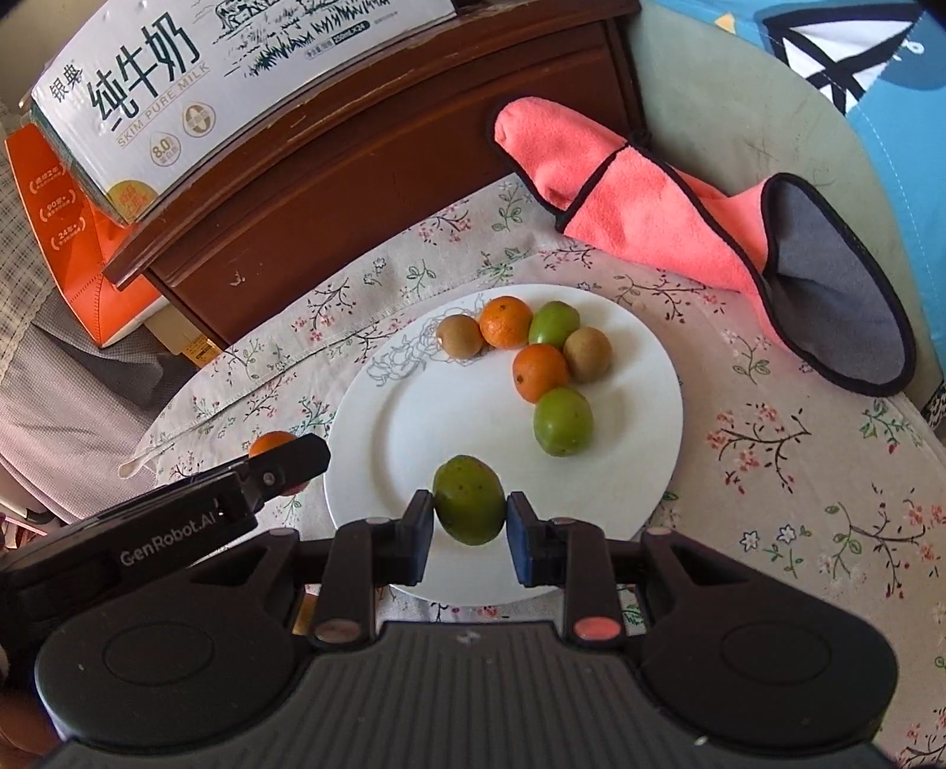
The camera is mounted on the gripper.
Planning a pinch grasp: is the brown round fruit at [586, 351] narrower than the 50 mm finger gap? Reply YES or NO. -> YES
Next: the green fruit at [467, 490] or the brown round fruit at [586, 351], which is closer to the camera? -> the green fruit
